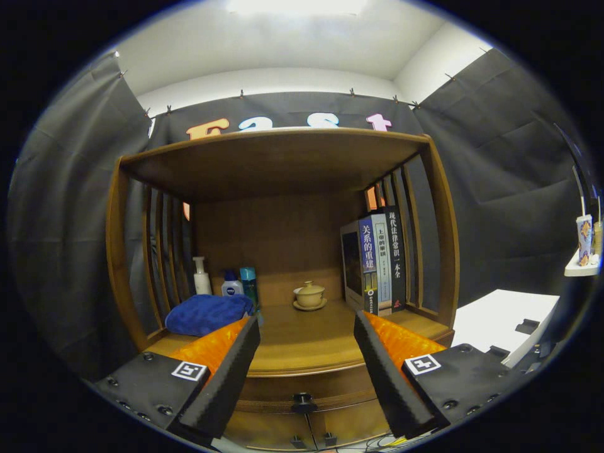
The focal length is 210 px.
**Compare pixel 391,304 with pixel 227,258: which one is closer to the camera?**
pixel 391,304

**How far away from the viewer does pixel 458,173 sit (centimeters)? A rough figure will do.**
110 cm

**Which lies at a shorter distance from the camera: pixel 161,162 or pixel 476,245?**
pixel 161,162

**What depth would a depth sensor at the camera report for pixel 272,329 (centimeters)? A rough figure will do.**
39 cm

